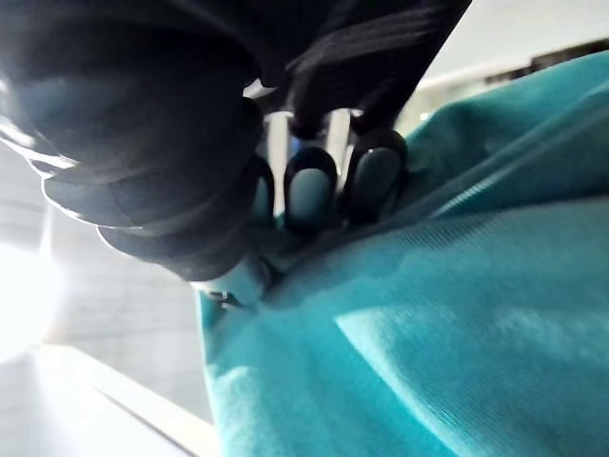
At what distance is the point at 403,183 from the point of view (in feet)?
0.29

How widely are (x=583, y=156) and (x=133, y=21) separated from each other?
0.275ft

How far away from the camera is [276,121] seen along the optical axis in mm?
90

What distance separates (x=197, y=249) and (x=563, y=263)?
0.08 m

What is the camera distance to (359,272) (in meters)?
0.08

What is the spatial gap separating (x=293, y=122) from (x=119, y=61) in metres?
0.06

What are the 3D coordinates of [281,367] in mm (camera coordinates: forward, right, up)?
(87, -5, -38)

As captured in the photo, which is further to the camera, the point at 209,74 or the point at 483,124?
the point at 483,124

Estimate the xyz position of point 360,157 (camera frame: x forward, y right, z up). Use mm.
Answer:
(82, 18, 24)

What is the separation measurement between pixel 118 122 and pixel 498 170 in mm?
75

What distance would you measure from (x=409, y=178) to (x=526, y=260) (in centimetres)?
4.0

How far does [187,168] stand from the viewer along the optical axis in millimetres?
53

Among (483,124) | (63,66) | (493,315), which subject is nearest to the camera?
(63,66)

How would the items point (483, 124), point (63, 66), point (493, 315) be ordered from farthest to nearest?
point (483, 124) → point (493, 315) → point (63, 66)

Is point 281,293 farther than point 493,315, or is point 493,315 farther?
point 281,293

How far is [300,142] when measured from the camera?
9.3 centimetres

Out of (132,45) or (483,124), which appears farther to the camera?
(483,124)

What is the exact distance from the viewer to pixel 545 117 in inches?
2.78

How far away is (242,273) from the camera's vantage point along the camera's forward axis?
87mm

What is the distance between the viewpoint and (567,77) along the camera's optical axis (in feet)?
0.23

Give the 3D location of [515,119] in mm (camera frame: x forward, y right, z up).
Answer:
(76, 58, 32)

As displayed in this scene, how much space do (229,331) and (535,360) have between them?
0.08m

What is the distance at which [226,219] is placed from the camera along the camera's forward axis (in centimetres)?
6.7
